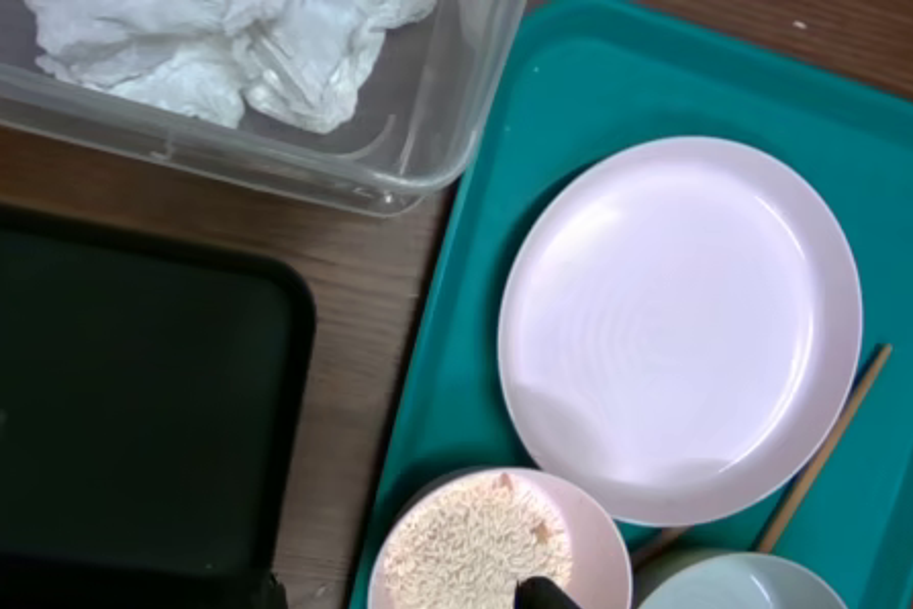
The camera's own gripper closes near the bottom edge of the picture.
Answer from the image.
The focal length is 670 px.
L/R offset from the fingertips to the round white plate at [683, 305]	Right: 0.141 m.
the round white plate at [683, 305] depth along approach from the gripper tips	0.242 m.
